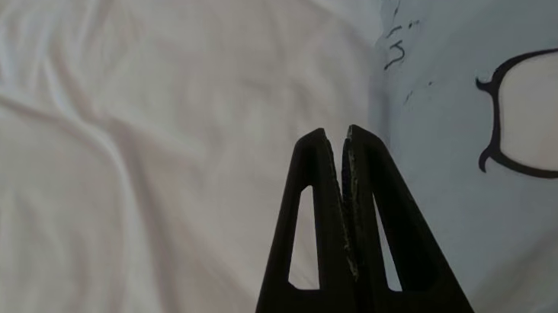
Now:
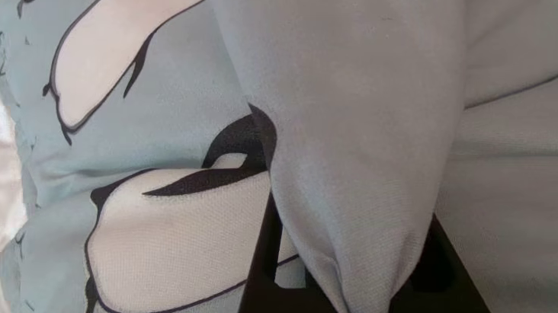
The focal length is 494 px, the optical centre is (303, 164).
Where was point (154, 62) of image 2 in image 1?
out of view
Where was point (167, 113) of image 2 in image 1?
out of view
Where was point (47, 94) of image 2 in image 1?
out of view
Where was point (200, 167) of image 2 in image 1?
out of view
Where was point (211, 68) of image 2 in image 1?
out of view
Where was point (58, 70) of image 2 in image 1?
out of view
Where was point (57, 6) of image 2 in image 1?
out of view
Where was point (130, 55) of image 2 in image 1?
out of view
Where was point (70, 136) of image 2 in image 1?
out of view
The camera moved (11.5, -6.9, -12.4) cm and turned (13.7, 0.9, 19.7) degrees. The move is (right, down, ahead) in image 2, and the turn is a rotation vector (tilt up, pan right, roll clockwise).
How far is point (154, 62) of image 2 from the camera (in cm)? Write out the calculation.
Match in image 1: out of view, so can't triangulate
Depth ~ 18.5 cm
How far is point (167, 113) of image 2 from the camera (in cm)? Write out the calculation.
Match in image 1: out of view, so can't triangulate
Depth ~ 17.3 cm
